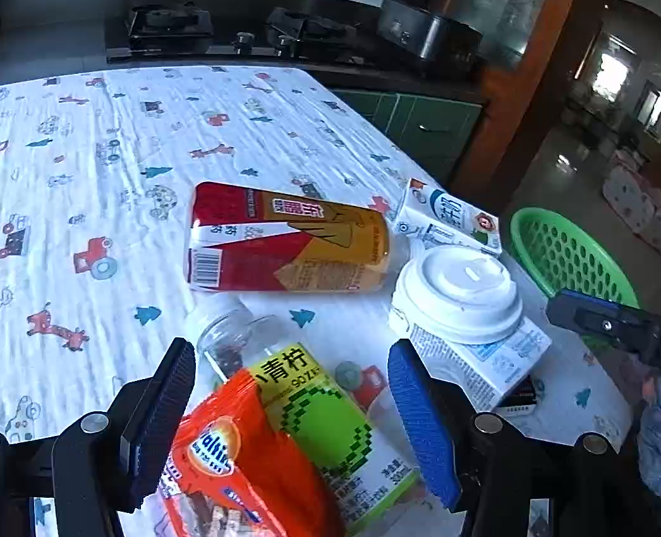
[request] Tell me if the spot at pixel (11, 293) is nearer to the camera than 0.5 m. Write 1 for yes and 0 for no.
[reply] 1
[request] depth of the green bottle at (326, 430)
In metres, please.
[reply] around 0.180 m
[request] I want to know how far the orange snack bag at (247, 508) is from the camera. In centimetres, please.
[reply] around 14.3 cm
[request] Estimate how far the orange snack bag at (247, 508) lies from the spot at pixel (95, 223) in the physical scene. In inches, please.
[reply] around 10.1 in
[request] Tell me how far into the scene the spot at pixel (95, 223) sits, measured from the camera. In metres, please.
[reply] around 0.282 m
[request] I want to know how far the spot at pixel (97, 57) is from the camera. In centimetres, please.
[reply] around 56.5 cm
